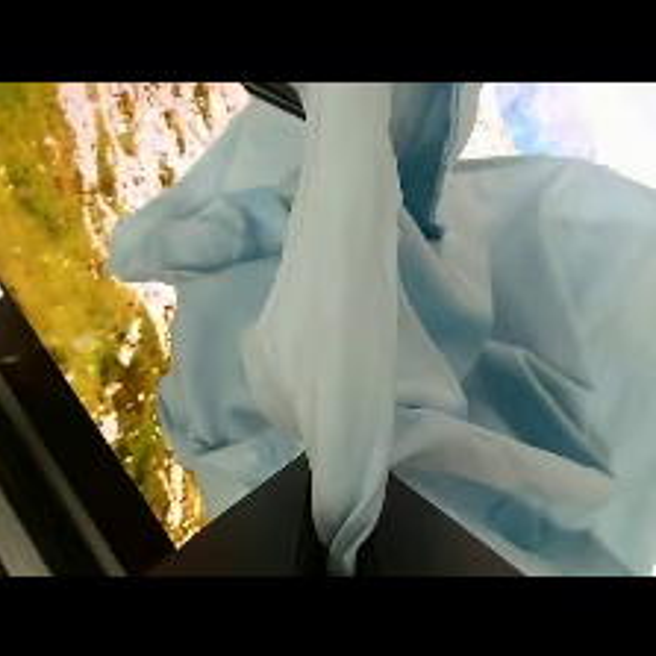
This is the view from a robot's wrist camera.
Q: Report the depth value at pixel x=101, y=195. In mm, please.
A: About 530 millimetres.
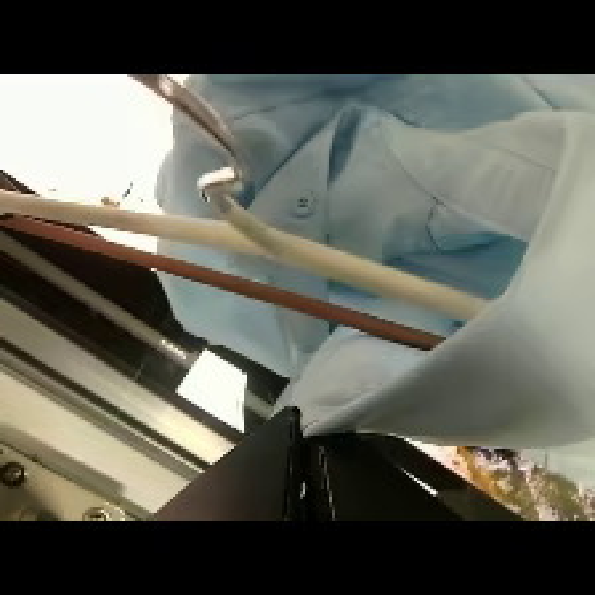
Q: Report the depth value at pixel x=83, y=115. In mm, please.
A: About 458 millimetres.
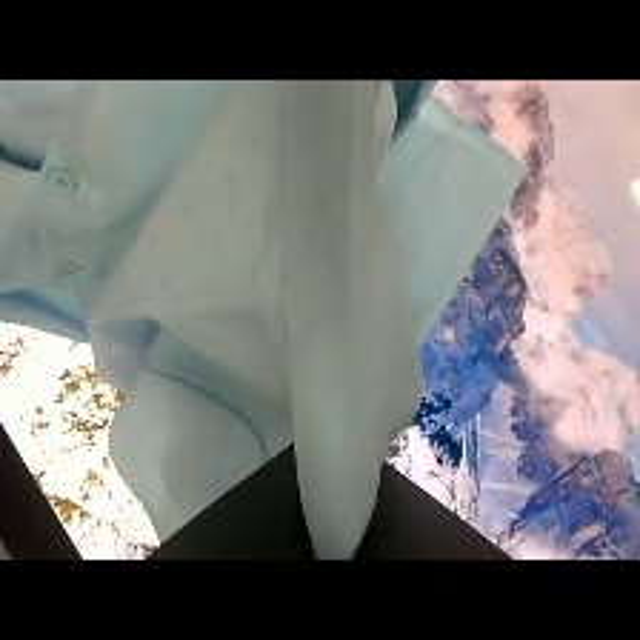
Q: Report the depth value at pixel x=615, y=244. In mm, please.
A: About 594 millimetres.
